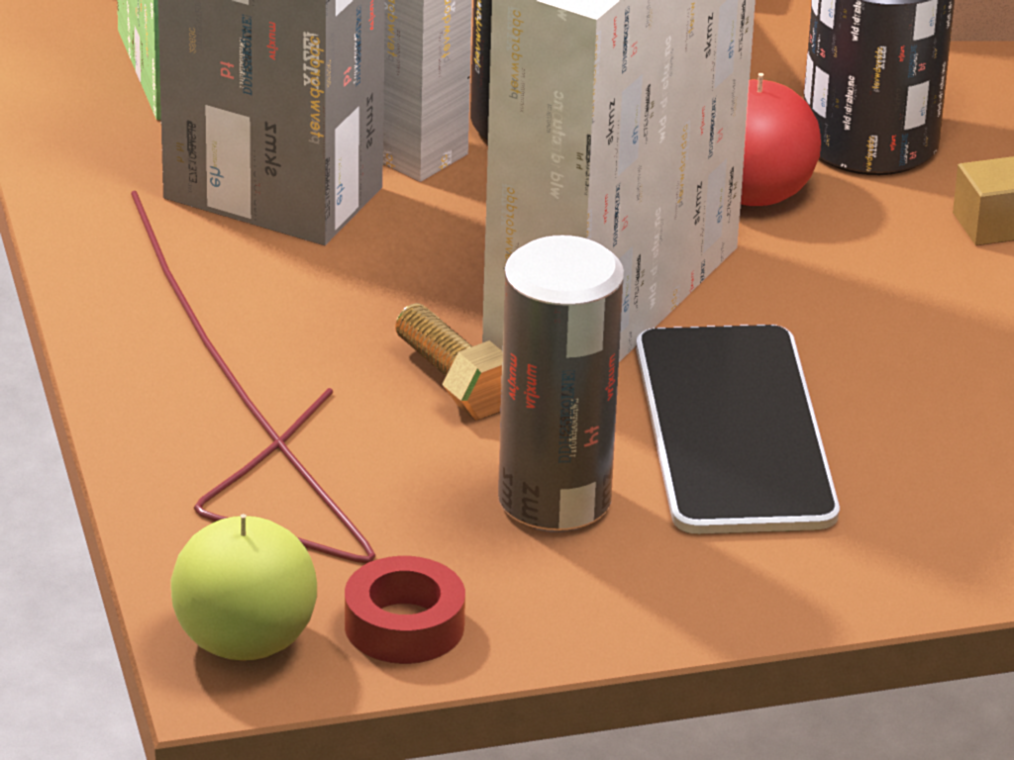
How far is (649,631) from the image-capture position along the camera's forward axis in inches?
70.13

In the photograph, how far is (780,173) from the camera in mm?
2042

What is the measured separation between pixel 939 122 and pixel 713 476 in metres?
0.329

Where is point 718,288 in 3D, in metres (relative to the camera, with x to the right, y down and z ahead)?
(0.107, -0.046, 2.011)

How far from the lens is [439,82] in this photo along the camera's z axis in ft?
6.763

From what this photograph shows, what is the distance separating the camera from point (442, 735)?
1745mm

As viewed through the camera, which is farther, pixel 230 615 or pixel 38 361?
pixel 38 361

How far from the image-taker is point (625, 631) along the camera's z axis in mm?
1781

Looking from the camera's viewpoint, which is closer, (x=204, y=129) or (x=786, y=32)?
(x=204, y=129)

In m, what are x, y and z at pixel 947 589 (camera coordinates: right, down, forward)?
(0.200, 0.095, 1.813)

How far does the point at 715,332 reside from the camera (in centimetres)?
196.3

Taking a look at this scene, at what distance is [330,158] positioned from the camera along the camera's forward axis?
2.007m

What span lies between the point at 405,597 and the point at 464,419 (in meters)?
0.147

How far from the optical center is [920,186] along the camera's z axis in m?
2.096

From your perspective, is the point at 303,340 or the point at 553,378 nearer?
the point at 553,378

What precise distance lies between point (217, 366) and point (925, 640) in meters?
0.385

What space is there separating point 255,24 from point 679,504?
0.337 m
